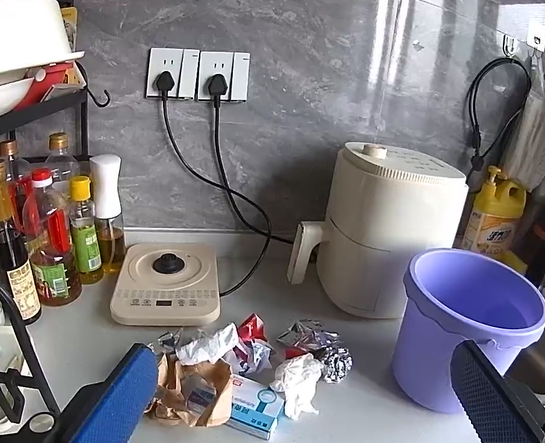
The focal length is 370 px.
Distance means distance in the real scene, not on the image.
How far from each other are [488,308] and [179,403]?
438 mm

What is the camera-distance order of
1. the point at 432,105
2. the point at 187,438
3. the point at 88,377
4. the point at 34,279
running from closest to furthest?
the point at 187,438
the point at 88,377
the point at 34,279
the point at 432,105

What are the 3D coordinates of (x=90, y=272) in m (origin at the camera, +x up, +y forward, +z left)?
(-0.083, 0.581, 0.315)

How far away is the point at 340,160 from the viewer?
0.583 meters

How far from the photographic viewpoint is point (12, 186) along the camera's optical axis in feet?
1.577

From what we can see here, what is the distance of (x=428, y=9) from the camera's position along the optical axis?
1.939 feet

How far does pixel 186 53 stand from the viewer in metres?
0.568

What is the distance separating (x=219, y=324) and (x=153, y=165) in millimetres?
310

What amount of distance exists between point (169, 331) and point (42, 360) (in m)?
0.194

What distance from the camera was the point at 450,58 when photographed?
0.639m

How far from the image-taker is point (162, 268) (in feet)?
2.000

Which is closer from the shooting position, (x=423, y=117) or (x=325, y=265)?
(x=325, y=265)

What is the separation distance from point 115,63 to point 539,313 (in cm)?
73.8

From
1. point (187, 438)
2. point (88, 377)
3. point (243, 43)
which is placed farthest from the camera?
point (243, 43)

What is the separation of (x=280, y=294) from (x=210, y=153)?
0.279m

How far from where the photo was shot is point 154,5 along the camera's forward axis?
527mm

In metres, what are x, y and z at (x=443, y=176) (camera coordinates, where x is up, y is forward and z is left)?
(0.068, 0.494, -0.245)

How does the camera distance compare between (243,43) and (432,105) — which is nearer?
(243,43)

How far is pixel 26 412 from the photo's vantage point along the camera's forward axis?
1.082 ft

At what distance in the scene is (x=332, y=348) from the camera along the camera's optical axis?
1.507 feet

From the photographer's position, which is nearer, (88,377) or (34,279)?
(88,377)

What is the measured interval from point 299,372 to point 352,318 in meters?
0.200

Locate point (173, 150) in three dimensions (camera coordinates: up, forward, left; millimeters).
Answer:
(129, 642, 178)
